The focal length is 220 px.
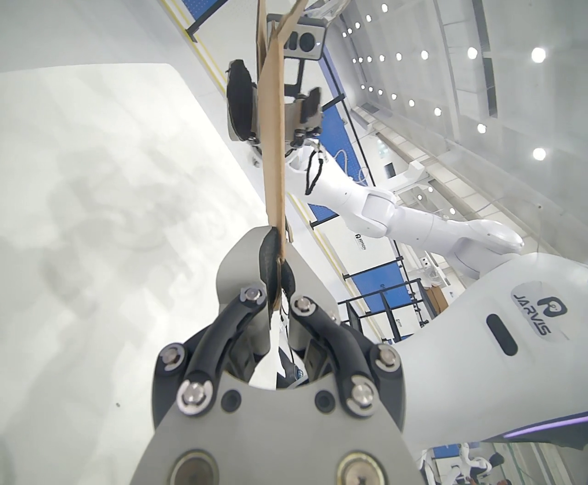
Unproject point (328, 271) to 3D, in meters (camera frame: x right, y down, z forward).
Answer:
(0.738, 0.397, 3.445)

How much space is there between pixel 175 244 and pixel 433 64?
18.348 ft

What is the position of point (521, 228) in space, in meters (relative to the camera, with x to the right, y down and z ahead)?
(4.068, -0.309, 3.436)

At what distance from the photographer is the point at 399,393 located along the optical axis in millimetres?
63

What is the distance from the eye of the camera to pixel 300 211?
3418mm

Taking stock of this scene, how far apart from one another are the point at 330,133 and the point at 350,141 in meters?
0.286

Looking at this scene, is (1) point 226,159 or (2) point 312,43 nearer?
(2) point 312,43

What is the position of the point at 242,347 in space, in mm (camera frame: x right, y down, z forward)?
(-14, 38, 82)

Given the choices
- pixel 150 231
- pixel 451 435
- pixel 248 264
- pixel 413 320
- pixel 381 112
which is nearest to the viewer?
pixel 248 264

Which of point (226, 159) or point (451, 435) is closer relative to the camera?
point (451, 435)

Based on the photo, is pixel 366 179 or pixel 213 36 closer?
pixel 213 36

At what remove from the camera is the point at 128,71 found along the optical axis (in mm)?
365

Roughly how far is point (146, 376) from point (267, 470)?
0.248 meters

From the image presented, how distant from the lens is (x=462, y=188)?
4309mm

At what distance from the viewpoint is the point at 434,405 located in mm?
378

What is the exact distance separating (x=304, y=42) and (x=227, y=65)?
2.934 metres

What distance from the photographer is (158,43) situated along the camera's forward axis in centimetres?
166.4

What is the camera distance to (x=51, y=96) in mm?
231

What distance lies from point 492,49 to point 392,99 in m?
2.936

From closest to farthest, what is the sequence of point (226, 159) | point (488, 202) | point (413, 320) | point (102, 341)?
point (102, 341) → point (226, 159) → point (413, 320) → point (488, 202)

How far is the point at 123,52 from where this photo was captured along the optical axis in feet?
4.170

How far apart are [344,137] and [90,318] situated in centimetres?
311.6

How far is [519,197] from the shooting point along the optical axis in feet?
11.006
